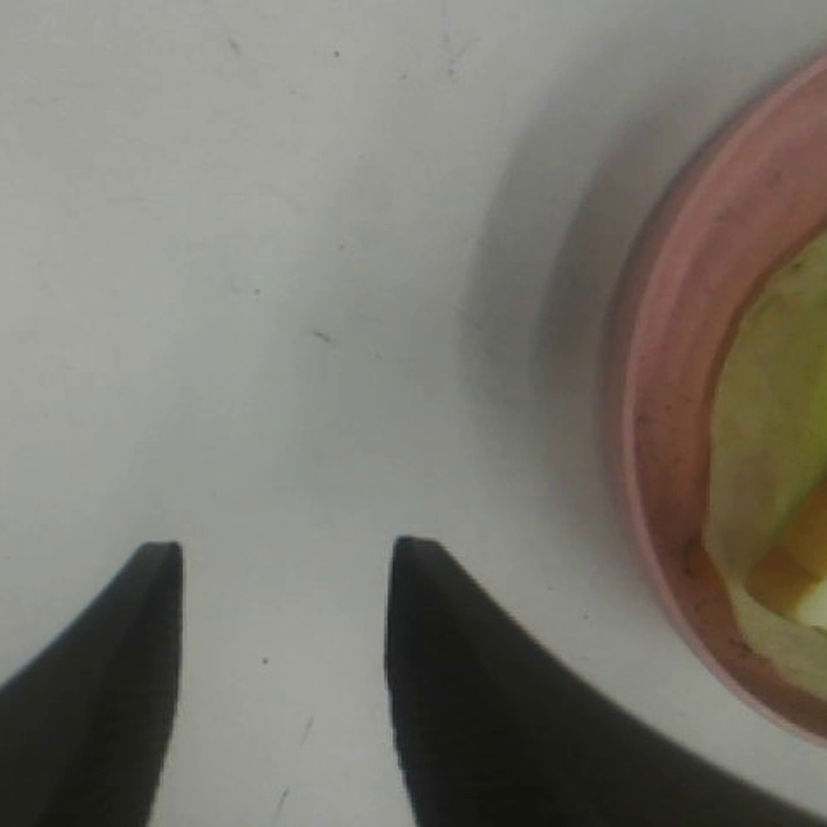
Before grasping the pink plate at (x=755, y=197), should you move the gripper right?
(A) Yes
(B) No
A
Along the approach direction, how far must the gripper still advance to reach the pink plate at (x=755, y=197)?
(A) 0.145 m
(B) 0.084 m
A
